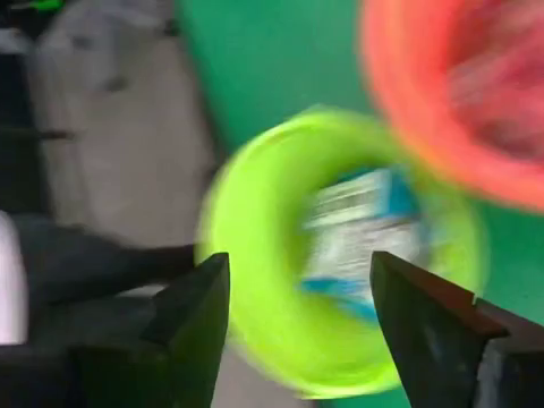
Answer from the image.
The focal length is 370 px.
- Point [159, 42]: more than 100 in from the lens or not?
1: No
2: Yes
- 1
- What distance separates point [194, 200] from the camera?
1: 33.8 in
2: 59.6 in
- 2
- What's the depth to point [279, 192]?
1: 10.0 in
2: 7.0 in
3: 14.2 in
4: 4.9 in
- 1
